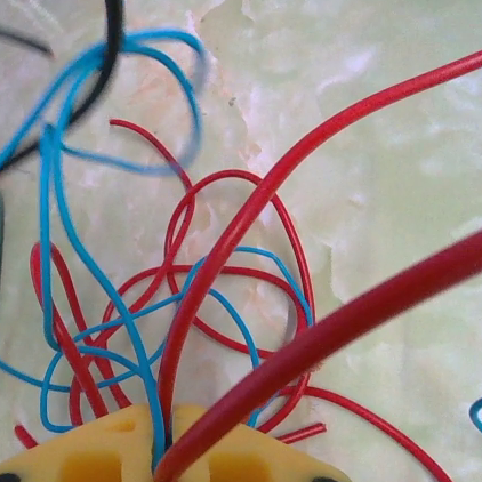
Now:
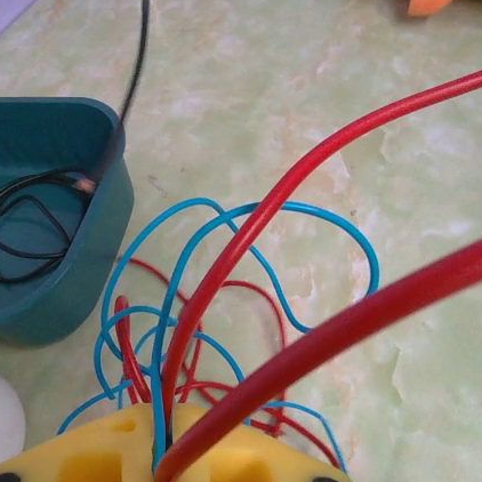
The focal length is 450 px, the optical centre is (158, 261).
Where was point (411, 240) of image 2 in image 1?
[307, 103]
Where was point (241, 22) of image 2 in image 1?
out of view
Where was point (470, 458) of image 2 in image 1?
[455, 356]
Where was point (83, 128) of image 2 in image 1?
out of view
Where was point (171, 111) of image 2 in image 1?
[18, 79]
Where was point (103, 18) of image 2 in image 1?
out of view
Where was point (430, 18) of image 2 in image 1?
out of view
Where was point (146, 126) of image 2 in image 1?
out of view
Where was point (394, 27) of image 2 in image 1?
out of view
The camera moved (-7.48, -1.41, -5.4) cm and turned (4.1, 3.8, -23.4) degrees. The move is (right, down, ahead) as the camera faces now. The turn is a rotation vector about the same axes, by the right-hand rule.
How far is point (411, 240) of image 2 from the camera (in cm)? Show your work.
Same point in image 1: (307, 103)
Lens distortion: small
With the camera's turn undone = (307, 103) rotated by (-4.1, -3.8, 23.4) degrees = (315, 203)
Parallax in x = 315 - 411 = -96 px
Pixels from centre = 315 - 158 = 157 px
Depth = (focal length × move right - pixels from centre × move ahead) / parallax = (450 × (-7.48) - 157 × (-5.4)) / (-96) = (-3366 - (-847.8)) / (-96) = -2518.2 / (-96) = 26.2 cm
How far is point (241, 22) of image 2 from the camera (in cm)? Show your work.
Same point in image 1: out of view, so can't triangulate
Estimated depth ≈ 40.8 cm
